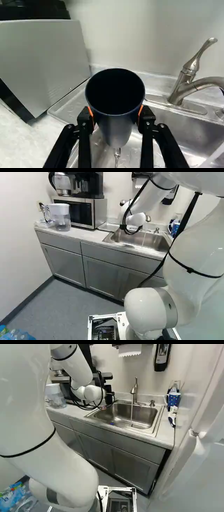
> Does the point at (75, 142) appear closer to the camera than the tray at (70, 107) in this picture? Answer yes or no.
yes
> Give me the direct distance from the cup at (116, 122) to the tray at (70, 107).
approximately 35.0 centimeters
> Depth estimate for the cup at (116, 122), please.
approximately 10.0 centimeters
